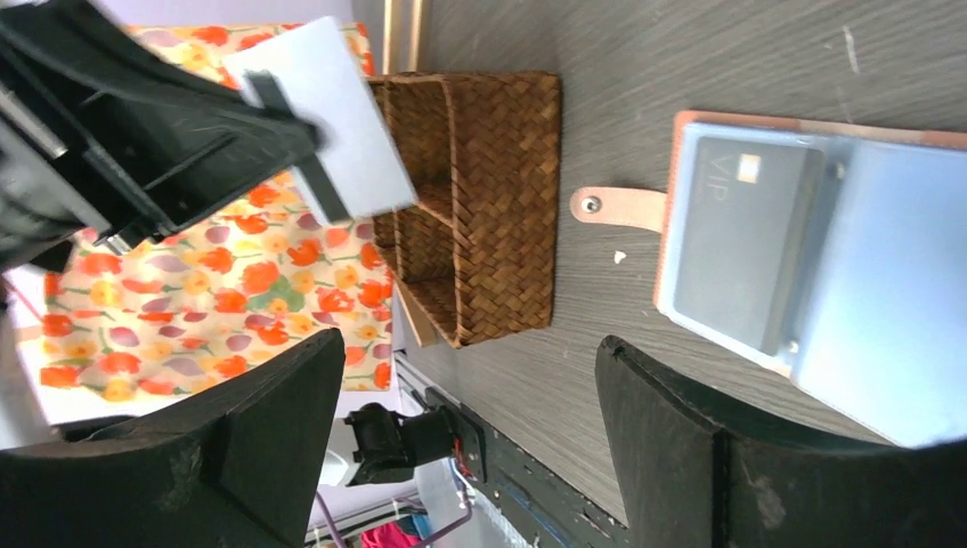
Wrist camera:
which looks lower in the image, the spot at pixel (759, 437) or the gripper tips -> The spot at pixel (759, 437) is lower in the image.
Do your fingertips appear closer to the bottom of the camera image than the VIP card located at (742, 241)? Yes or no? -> Yes.
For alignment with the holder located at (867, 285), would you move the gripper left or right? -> For the holder located at (867, 285), it's right.
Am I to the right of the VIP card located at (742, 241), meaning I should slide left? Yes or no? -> No.
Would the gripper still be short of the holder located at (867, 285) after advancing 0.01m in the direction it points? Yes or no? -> Yes.
